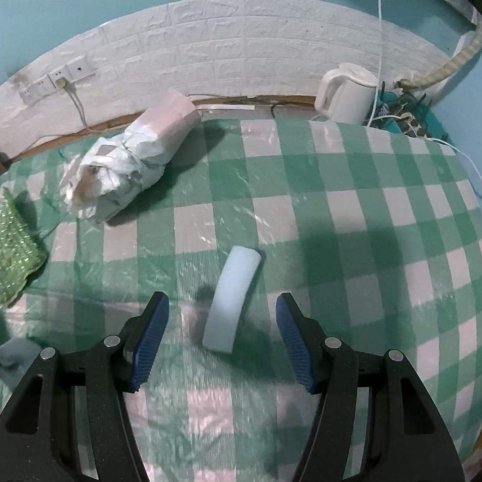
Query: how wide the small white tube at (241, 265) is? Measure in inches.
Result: about 0.8 inches
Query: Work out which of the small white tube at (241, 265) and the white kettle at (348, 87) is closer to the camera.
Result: the small white tube
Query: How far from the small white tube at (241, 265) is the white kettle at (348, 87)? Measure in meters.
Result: about 0.594 meters
